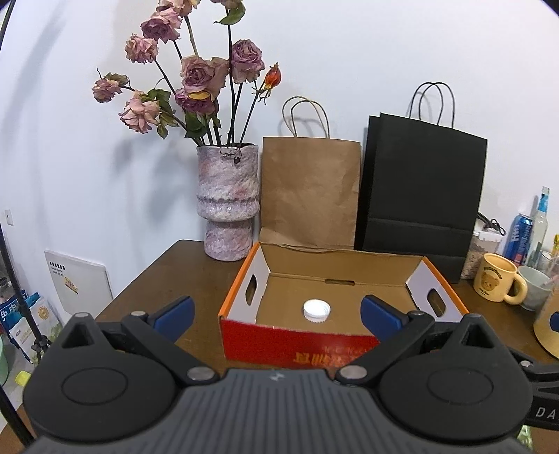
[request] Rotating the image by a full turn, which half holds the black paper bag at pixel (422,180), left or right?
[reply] right
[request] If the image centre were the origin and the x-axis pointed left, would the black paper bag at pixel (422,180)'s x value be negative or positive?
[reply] negative
